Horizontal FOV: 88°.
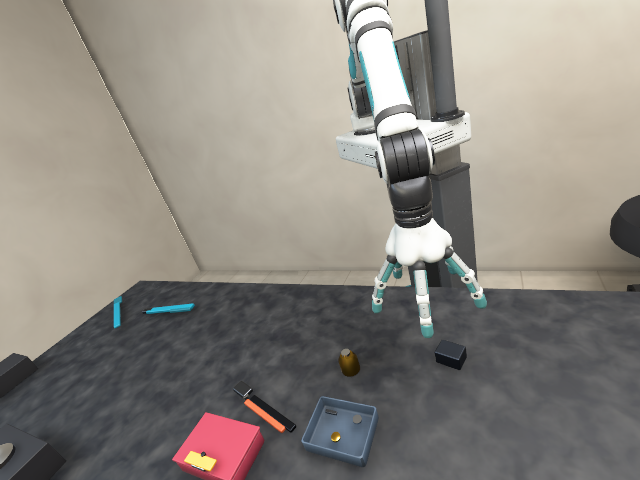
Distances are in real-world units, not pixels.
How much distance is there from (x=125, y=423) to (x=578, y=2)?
79.64 inches

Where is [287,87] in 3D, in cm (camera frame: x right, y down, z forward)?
(-18.5, -87.0, 190.7)

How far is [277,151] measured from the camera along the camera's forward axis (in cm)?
214.6

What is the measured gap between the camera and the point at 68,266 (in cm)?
212.6

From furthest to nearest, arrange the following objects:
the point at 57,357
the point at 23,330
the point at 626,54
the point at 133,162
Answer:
the point at 133,162
the point at 23,330
the point at 626,54
the point at 57,357

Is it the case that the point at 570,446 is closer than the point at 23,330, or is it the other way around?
the point at 570,446

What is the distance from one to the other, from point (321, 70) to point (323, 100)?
15.0 centimetres

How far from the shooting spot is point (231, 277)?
2823 millimetres

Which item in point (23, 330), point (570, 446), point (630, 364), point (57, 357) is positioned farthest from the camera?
point (23, 330)

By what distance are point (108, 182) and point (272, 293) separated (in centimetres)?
198.4

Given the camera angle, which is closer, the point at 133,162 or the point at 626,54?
the point at 626,54

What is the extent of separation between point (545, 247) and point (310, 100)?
1523 mm

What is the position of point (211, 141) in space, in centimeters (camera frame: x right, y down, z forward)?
(-74.9, -68.0, 230.7)

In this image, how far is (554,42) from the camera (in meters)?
1.377

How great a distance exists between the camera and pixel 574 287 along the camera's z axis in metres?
1.709

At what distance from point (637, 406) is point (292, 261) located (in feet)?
7.250

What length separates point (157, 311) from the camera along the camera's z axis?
109.2cm

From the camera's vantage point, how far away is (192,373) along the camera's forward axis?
81.7cm

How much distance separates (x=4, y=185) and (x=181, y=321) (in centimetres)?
166.2

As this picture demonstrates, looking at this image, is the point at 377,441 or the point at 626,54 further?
the point at 626,54

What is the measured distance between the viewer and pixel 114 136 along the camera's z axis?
242.1 cm

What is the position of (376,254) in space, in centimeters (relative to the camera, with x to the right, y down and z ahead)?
(38.1, 9.8, 225.7)

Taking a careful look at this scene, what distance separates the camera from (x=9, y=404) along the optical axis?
905 mm
